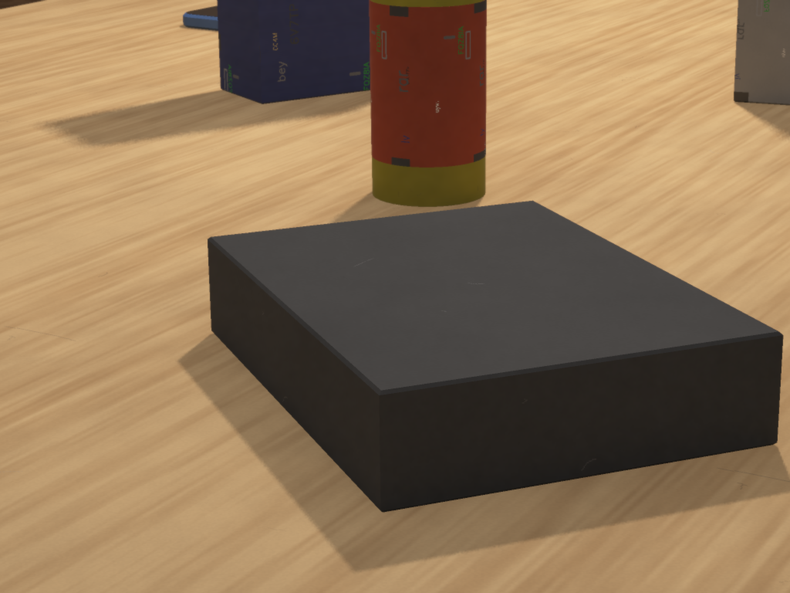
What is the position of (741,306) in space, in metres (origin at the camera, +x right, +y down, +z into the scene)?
(0.106, 0.003, 0.554)

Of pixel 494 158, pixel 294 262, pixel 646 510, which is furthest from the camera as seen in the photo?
pixel 494 158

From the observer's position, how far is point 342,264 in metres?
0.498

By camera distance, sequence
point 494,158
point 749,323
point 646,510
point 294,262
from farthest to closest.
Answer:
point 494,158 → point 294,262 → point 749,323 → point 646,510

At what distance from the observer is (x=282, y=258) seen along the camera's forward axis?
0.504 m

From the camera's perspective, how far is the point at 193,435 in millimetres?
459

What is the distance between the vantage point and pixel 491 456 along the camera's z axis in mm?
419

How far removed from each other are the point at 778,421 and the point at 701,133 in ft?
1.166

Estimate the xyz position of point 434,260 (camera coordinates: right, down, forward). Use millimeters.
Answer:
(11, -10, 501)

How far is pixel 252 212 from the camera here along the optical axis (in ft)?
2.188

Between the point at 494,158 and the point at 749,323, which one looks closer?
the point at 749,323

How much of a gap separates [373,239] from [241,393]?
0.065 metres

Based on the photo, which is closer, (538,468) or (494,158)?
(538,468)

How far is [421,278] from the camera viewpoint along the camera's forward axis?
485 millimetres

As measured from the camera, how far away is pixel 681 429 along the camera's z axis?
0.436 m

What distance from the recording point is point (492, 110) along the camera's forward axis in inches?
32.91

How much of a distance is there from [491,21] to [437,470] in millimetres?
702

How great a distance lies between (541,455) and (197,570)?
0.288ft

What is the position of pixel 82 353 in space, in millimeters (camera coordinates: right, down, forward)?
(-89, 16, 520)

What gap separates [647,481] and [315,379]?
0.276 ft

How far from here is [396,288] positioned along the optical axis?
1.563 ft

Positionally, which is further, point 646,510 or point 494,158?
point 494,158

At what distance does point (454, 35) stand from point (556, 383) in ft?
0.859
